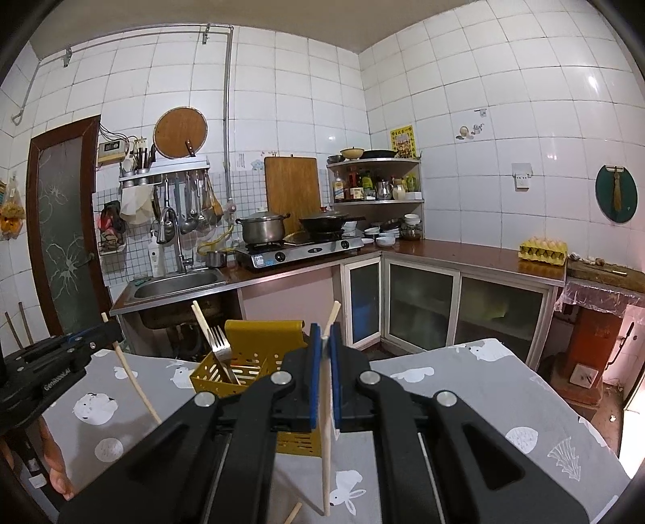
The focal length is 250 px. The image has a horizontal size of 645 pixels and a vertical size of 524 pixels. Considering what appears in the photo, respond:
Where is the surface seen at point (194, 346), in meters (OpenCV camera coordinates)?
(-0.758, 0.480, 1.261)

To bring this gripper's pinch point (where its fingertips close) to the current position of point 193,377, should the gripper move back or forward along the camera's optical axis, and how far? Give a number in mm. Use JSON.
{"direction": "forward", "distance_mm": 113}

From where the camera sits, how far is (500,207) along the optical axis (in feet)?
4.30

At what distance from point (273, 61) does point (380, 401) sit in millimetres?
2244

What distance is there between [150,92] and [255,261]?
1414 millimetres

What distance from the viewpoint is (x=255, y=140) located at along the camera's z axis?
5.105ft

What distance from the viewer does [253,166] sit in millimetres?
1587

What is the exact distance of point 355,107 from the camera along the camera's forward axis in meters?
1.99

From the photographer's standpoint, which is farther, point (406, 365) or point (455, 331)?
point (455, 331)

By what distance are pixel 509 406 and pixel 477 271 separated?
904 millimetres

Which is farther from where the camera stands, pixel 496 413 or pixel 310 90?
pixel 310 90

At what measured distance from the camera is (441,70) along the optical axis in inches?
51.94

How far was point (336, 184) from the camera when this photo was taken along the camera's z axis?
1934 millimetres

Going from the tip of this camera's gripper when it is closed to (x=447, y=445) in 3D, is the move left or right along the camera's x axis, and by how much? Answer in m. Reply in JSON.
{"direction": "right", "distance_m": 0.033}

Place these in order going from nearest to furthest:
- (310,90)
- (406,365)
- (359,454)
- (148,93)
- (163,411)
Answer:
(359,454) → (163,411) → (406,365) → (148,93) → (310,90)

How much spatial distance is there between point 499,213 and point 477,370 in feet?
4.62

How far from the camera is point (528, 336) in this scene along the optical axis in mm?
843

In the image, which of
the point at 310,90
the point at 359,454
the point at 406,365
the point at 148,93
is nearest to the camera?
the point at 359,454

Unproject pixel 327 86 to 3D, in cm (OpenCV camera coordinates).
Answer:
(3.2, -157.5, 179.3)

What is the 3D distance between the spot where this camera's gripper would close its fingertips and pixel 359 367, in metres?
0.04

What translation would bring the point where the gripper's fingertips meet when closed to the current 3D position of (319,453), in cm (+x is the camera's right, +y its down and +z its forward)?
(-0.7, 20.5, 12.3)

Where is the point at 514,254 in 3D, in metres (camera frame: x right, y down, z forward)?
(1.139, -0.061, 1.161)

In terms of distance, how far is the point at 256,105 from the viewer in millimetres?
1504

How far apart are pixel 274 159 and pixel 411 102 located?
1235 mm

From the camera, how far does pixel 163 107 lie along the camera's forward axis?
44.70 inches

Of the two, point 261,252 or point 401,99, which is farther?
point 401,99

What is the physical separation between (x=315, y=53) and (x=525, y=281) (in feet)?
7.79
